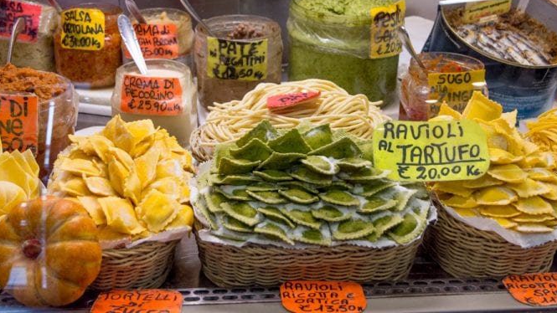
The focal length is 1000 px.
The distance separating the basket of orange ravioli @ (x=502, y=204) and the wicker basket @ (x=301, y=264) is roughly 248 millimeters.
The estimated length of the fresh pasta @ (x=288, y=117) is 275 millimeters.
The length of the basket of green ravioli @ (x=303, y=210) is about 283 millimeters.
In the real scene, the jar of green pesto @ (x=339, y=41) and the fresh pasta @ (x=288, y=117) are separated by 208 millimeters, point to point.
The distance of the white paper liner @ (x=260, y=242) from the basket of green ravioli @ (x=303, y=210) is about 65 millimeters.
